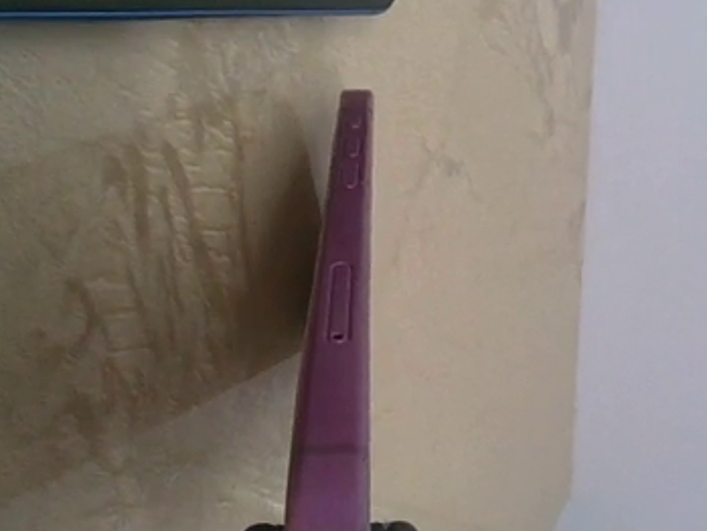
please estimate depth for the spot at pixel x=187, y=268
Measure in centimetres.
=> approximately 16.0 cm
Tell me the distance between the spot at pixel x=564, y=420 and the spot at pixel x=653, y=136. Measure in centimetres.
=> approximately 18.4 cm
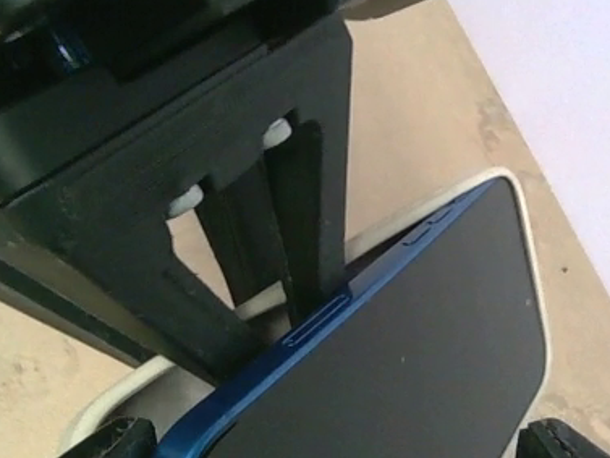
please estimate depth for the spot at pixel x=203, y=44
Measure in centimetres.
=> approximately 8.9 cm
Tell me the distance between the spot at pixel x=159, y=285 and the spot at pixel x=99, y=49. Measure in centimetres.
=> approximately 3.2 cm
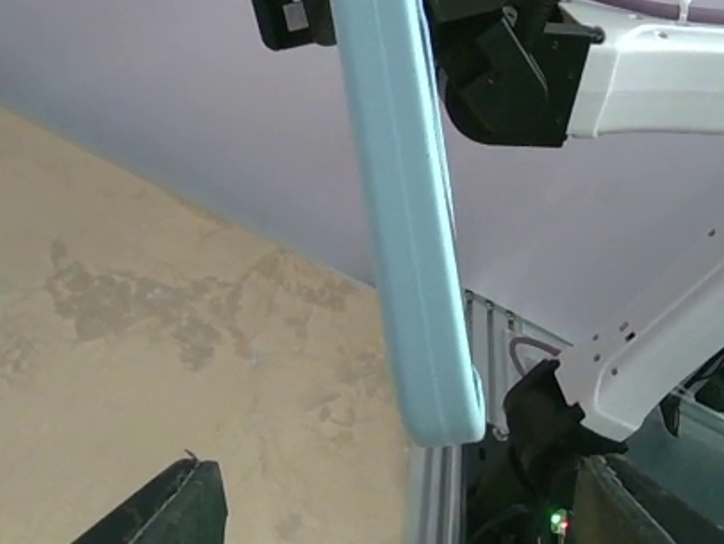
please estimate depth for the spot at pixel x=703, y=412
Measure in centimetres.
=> approximately 91.0 cm
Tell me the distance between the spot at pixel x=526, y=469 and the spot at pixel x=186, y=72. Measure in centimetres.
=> approximately 53.0 cm
